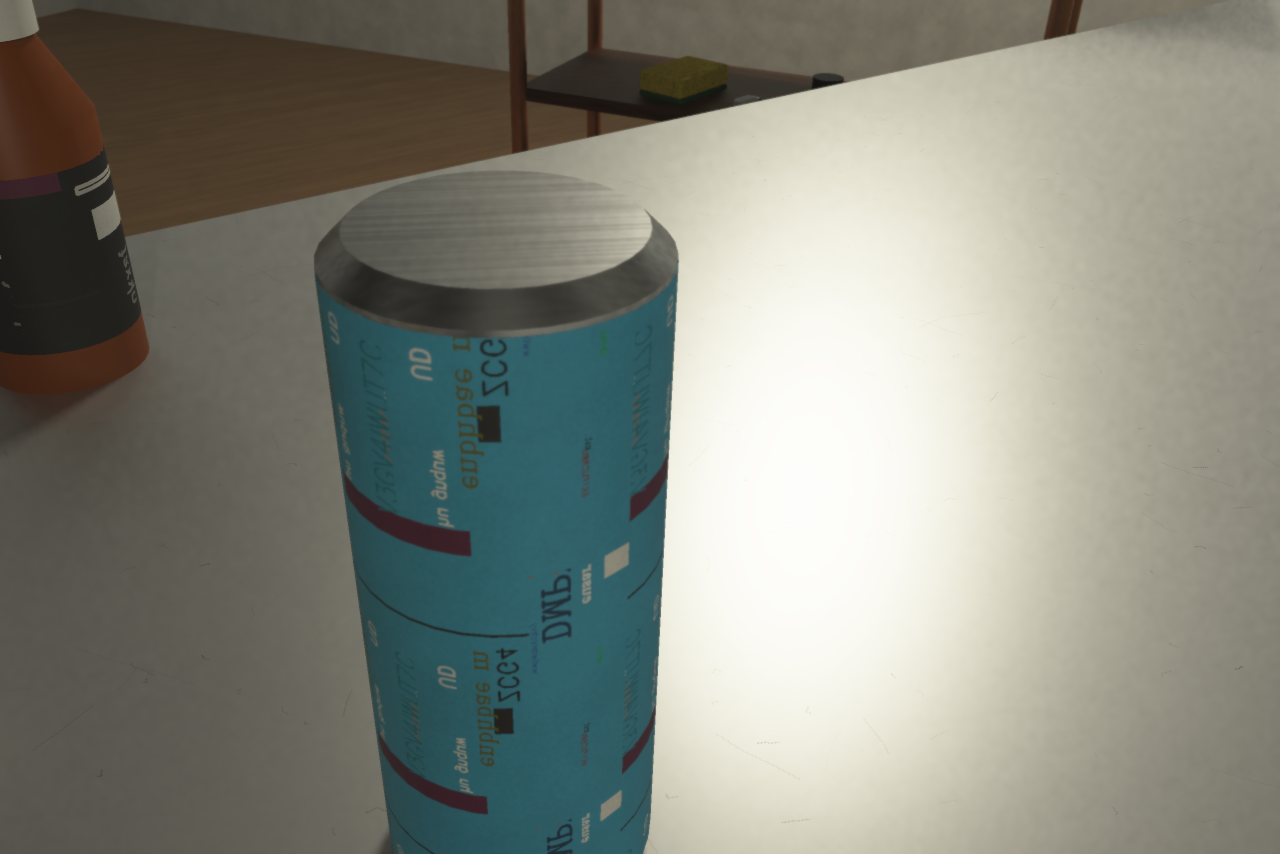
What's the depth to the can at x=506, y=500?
Looks like 15.9 cm.

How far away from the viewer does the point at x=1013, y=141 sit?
Estimated at 64.1 cm.

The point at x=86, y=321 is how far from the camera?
37.1 cm or so.

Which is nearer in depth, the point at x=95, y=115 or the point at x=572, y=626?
the point at x=572, y=626

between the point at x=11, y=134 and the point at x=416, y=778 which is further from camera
Probably the point at x=11, y=134.

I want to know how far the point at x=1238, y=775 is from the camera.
The point at x=1238, y=775 sits about 25.4 cm away.

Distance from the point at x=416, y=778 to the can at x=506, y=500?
6.6 cm

